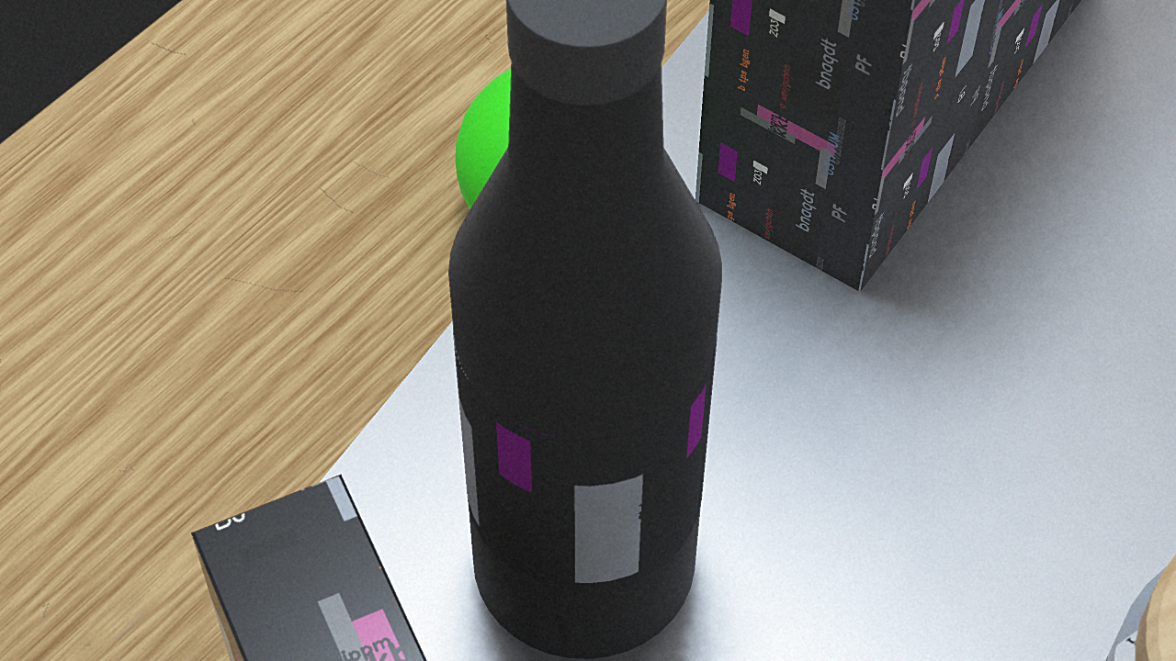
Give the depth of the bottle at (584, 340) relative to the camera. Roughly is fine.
Approx. 0.47 metres
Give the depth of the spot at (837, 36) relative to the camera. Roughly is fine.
Approx. 0.58 metres
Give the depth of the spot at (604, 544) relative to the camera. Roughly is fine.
Approx. 0.54 metres
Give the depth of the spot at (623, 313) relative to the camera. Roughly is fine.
Approx. 0.47 metres
